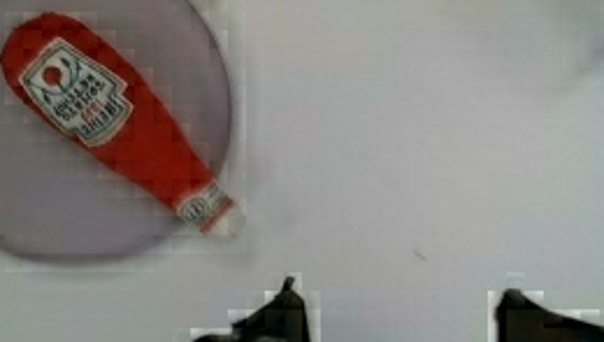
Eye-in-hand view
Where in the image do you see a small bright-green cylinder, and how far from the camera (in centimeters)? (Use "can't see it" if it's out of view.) can't see it
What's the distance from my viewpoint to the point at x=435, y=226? 57.0 cm from the camera.
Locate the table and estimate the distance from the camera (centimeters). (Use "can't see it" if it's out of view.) x=414, y=129, 56.9 cm
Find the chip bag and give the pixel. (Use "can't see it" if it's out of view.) can't see it
